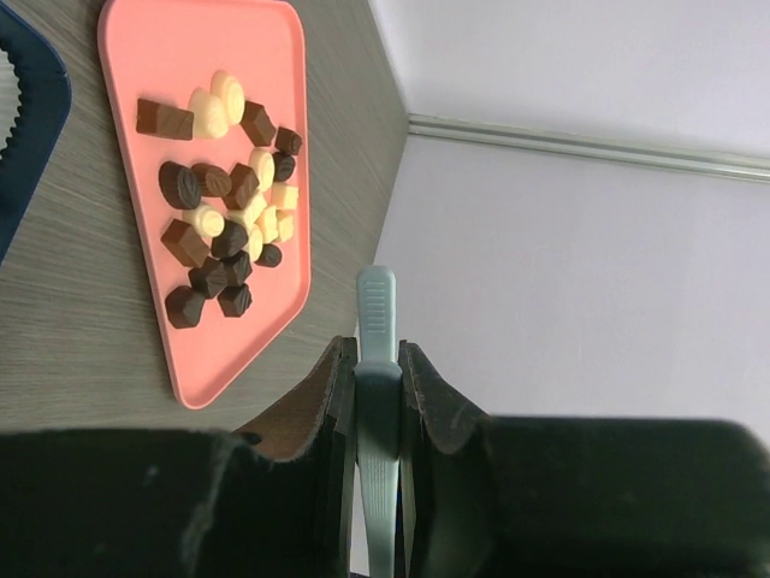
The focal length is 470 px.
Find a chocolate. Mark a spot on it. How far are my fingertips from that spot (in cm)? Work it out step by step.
Where the fingertips would meet: pixel (375, 349), depth ≈ 14.9 cm
Chocolate: pixel (164, 121), depth ≈ 28.7 cm
Ahead = object depth - fingertip depth = 28.7 - 14.9 = 13.8 cm
Right of the fingertips ≈ -13.3 cm
Down from the fingertips ≈ -12.3 cm
Distance = sqrt(ahead^2 + right^2 + down^2) = sqrt(13.8^2 + (-13.3)^2 + (-12.3)^2) = 22.8 cm
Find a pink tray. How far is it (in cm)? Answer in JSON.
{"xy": [164, 48], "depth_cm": 29.2}
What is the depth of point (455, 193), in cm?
85.0
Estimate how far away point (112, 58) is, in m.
0.26
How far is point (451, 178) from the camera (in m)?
0.86
